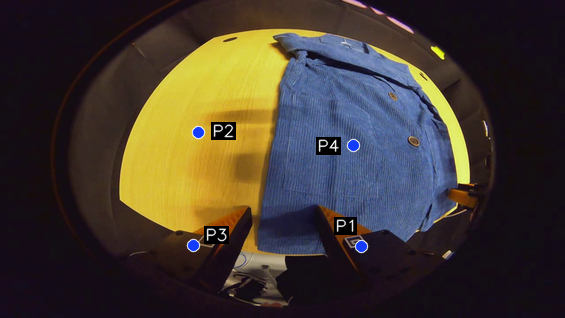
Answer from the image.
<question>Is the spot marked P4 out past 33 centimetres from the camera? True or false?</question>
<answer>false</answer>
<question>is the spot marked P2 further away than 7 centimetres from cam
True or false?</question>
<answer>true</answer>
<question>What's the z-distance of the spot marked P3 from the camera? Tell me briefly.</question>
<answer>I'd say 6.2 centimetres.</answer>
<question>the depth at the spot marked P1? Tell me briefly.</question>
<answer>That's 6.4 centimetres.</answer>
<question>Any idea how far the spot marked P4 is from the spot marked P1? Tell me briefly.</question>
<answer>Straight line: 12.6 centimetres.</answer>
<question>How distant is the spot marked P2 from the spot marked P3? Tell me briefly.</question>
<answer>Roughly 16.3 centimetres in a straight line.</answer>
